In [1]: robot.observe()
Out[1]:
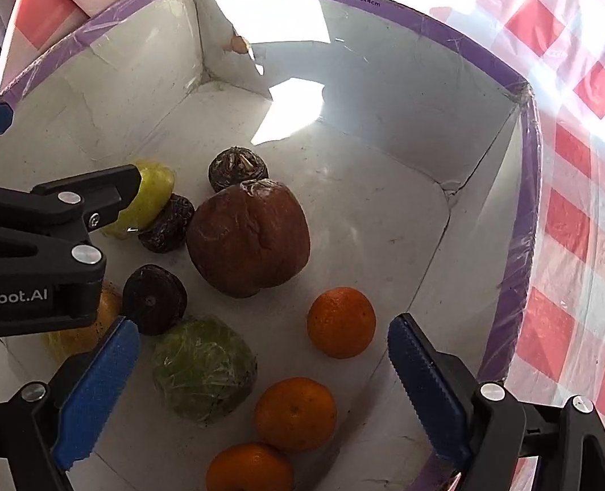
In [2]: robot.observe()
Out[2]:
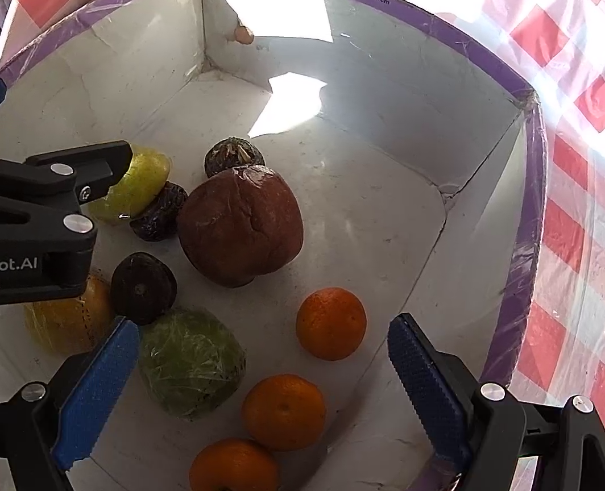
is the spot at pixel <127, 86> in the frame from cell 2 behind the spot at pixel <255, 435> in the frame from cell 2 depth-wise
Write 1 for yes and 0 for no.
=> 1
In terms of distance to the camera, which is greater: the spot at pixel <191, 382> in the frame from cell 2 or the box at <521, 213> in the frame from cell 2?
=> the spot at pixel <191, 382> in the frame from cell 2
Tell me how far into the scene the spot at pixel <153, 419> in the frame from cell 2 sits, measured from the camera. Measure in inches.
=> 6.7 inches
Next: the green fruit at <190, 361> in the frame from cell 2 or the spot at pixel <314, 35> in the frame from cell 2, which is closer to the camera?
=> the green fruit at <190, 361> in the frame from cell 2
